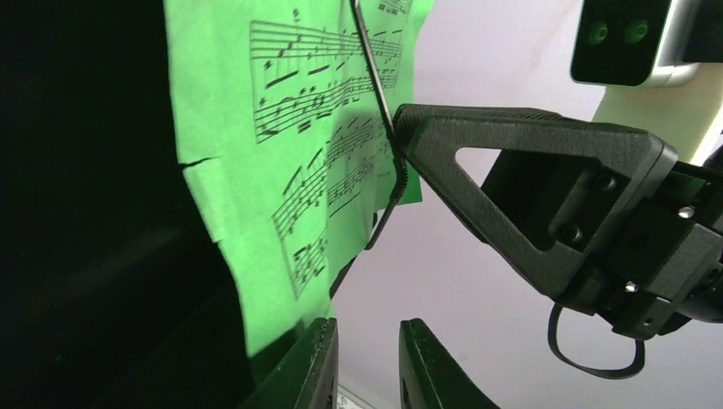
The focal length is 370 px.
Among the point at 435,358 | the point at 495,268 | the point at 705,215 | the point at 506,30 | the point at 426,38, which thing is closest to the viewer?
the point at 435,358

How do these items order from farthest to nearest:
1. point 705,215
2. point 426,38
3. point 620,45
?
point 426,38
point 620,45
point 705,215

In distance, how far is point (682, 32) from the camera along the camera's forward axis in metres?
0.13

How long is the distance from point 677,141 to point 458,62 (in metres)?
0.36

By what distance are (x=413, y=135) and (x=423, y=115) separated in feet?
0.04

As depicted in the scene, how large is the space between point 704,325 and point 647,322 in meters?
0.51

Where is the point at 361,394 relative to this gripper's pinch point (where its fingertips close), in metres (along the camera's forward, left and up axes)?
(0.548, 0.005, -0.299)

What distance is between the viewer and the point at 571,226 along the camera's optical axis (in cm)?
13.4

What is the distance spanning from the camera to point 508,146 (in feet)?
0.40

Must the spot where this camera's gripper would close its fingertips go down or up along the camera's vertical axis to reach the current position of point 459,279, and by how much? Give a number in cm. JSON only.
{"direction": "down", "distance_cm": 8.1}

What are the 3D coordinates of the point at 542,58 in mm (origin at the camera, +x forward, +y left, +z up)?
(442, -217, 175)

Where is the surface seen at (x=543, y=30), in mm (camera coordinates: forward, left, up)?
(432, -213, 205)

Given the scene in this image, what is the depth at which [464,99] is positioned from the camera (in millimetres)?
485

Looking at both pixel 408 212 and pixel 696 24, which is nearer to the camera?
pixel 696 24

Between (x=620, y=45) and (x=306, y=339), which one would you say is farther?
(x=620, y=45)

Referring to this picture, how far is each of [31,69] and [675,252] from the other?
17.9cm

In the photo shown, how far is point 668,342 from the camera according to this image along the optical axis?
497 mm

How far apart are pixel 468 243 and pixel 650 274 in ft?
1.40

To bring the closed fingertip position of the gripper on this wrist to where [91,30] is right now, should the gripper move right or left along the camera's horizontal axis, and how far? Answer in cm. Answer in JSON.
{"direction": "left", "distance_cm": 6.1}

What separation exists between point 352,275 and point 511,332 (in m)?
0.26

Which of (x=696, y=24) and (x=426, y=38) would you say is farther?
(x=426, y=38)

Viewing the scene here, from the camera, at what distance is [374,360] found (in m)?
0.66

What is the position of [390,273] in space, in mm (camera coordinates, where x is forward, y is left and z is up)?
(597, -45, -112)

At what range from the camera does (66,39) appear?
7.6cm

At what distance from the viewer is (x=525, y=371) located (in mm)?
575

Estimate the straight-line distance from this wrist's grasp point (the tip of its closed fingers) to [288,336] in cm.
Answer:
2.2

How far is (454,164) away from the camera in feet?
0.41
